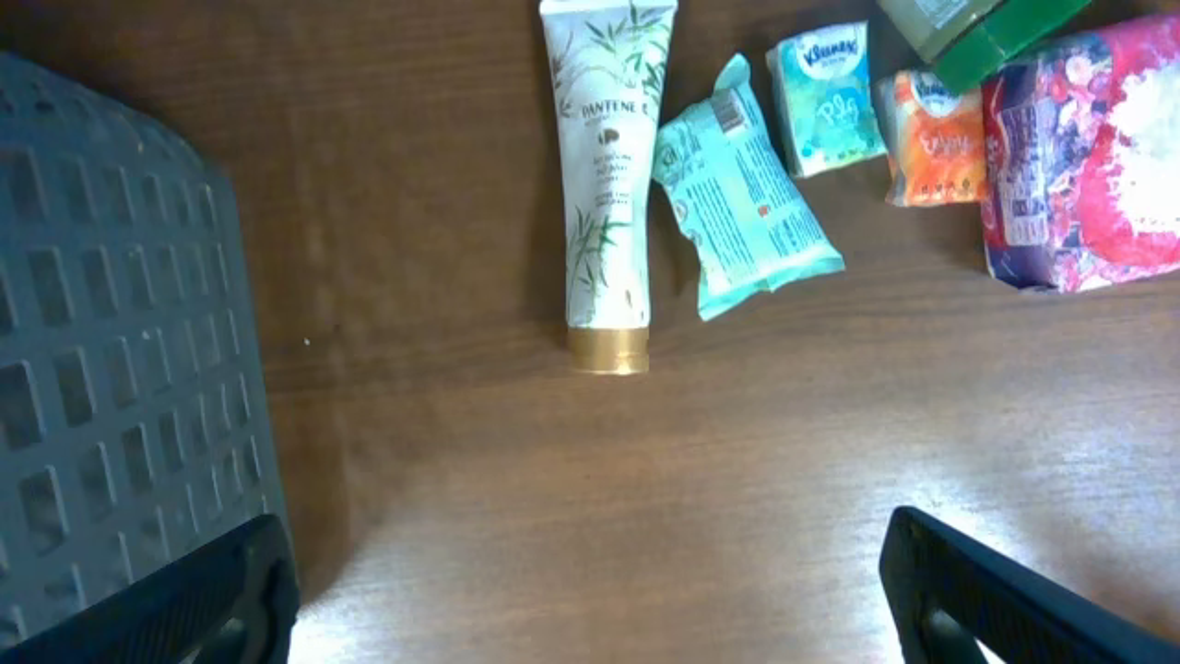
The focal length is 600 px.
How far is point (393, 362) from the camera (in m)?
0.380
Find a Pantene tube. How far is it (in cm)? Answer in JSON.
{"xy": [609, 35], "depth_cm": 32.8}
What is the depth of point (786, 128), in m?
0.329
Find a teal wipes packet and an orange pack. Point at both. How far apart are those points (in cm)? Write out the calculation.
Teal wipes packet: at (747, 222), depth ≈ 32.7 cm
Orange pack: at (932, 118), depth ≈ 33.1 cm
Offset in the image plane ≈ 12.0 cm
Depth offset = 33.1 - 32.7 = 0.4 cm
Total distance = √(offset in the image plane² + depth offset²) = √(12.0² + 0.4²) = 12.0 cm
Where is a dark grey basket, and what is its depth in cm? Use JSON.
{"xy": [137, 449], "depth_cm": 24.2}
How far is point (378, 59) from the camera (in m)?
0.352
